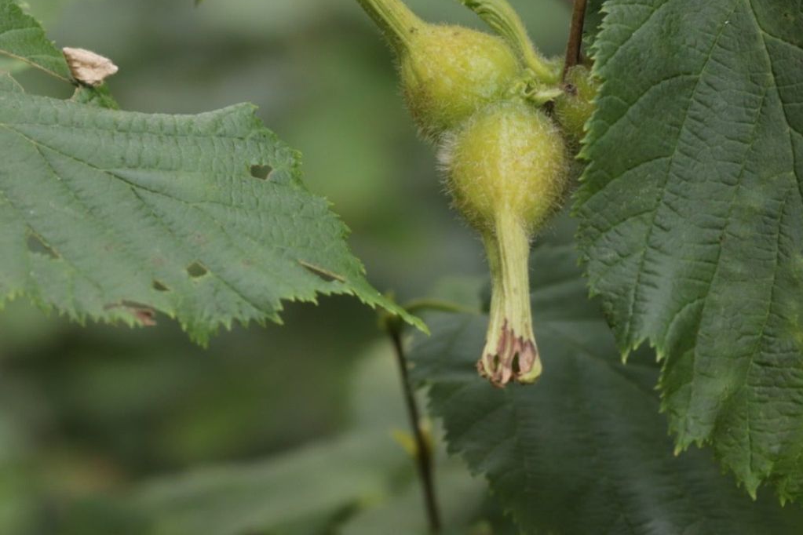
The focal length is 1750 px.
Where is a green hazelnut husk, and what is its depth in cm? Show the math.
Location: (506, 219)
Edges: (506, 100), (509, 381)
Size in the image = √((509 − 506)² + (381 − 100)²) = 281 px
Actual size ≈ 3.6 cm
Depth = focal length × actual size / size in the image = 1750 × 3.6 / 281 = 22.4 cm
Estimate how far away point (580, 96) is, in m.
0.23
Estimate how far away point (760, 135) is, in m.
0.22
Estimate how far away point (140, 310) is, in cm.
21.3
